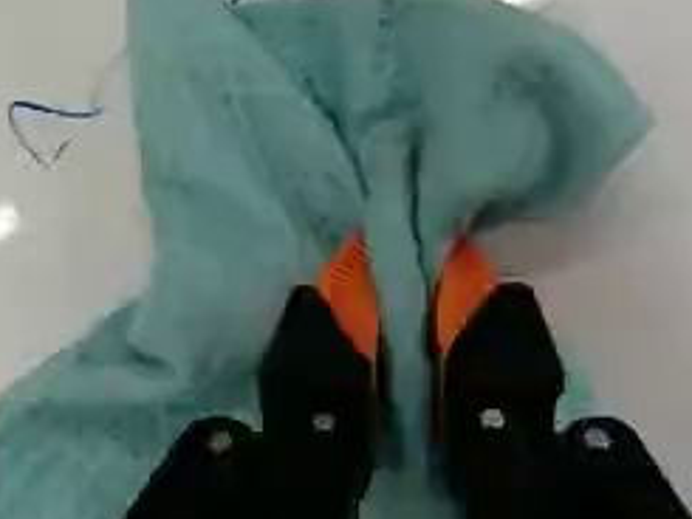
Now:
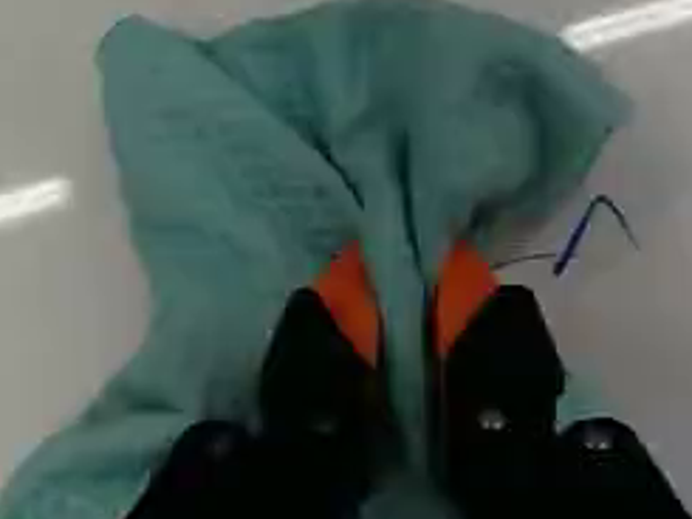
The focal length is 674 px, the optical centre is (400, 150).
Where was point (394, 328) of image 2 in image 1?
moved
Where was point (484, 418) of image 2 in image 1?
on the gripper
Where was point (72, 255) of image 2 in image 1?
out of view
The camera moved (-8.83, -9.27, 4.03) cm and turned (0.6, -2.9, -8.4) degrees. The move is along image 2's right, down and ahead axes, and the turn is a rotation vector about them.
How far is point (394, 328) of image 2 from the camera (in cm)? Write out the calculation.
Match in image 1: it moved, so can't triangulate
Estimated depth ≈ 15.2 cm
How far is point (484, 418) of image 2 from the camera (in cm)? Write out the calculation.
Match in image 1: it moves with the camera, so can't triangulate
Estimated depth ≈ 12.6 cm
